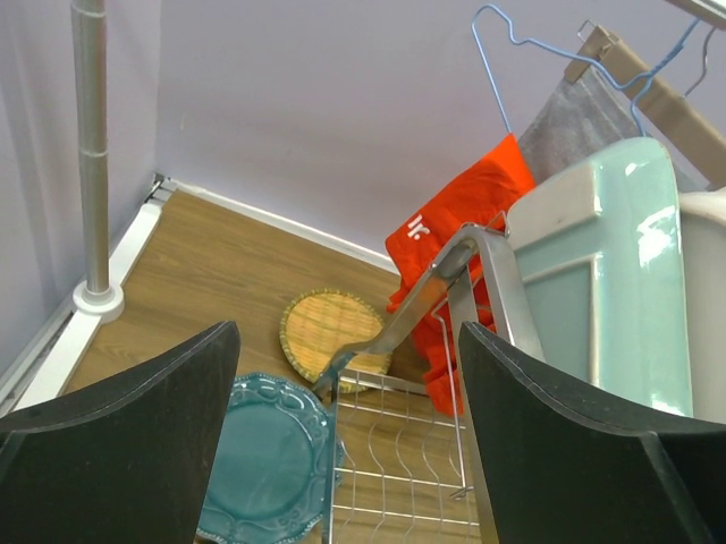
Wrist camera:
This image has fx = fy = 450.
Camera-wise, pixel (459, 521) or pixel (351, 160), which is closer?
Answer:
Pixel (459, 521).
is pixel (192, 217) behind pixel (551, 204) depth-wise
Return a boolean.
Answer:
True
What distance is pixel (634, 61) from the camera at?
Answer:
About 42.5 cm.
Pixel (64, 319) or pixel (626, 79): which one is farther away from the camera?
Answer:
Pixel (64, 319).
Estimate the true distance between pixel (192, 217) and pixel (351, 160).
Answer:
About 28.1 cm.
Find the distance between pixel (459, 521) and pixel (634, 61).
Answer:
About 57.1 cm.
